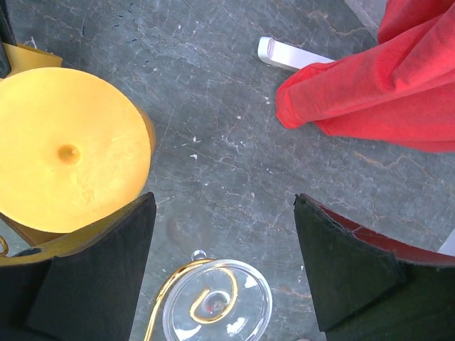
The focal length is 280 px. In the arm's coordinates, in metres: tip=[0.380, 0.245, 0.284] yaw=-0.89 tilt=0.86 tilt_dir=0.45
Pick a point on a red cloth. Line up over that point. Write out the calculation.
Red cloth: pixel (389, 92)
Where the gripper would land: (178, 172)
Offset right in the picture ≈ 0.133 m
Offset up in the picture ≈ 0.072 m
Picture right, in the arm's axes = (cos(yaw), sin(yaw)) = (cos(-0.89), sin(-0.89)) = (0.629, -0.777)
Picture up, in the arm's axes = (-sin(yaw), cos(yaw)) = (0.777, 0.629)
Move = offset right × picture right + offset up × picture up = 0.133 × (0.629, -0.777) + 0.072 × (0.777, 0.629) = (0.140, -0.058) m
Target = tip + move = (0.380, 0.245) + (0.140, -0.058) = (0.520, 0.187) m
Length of the move = √(0.140² + (-0.058)²) = 0.152 m
Lined up before the move (within 0.02 m)? 0.152 ≥ 0.02, so no
